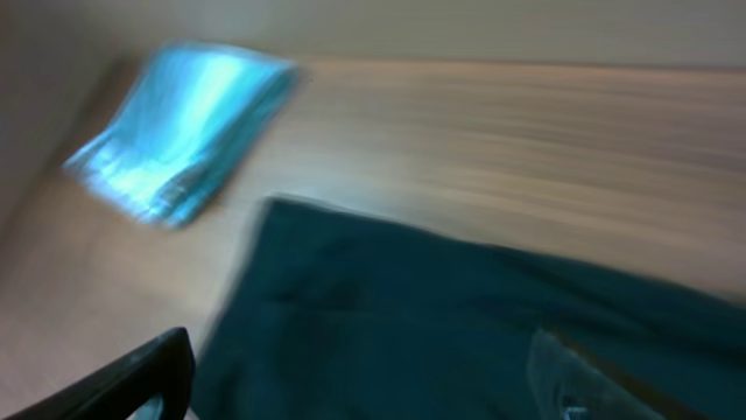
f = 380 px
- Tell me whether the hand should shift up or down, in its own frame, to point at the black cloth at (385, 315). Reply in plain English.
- In the gripper's frame, pointing straight at the black cloth at (385, 315) requires the gripper to move down.
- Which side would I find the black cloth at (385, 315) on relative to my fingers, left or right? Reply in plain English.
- Compared with the jaws, the black cloth at (385, 315) is off to the right.
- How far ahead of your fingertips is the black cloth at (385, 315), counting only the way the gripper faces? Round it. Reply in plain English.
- Projected onto the approach axis, the distance from the fingertips to the black cloth at (385, 315) comes to 21 cm.
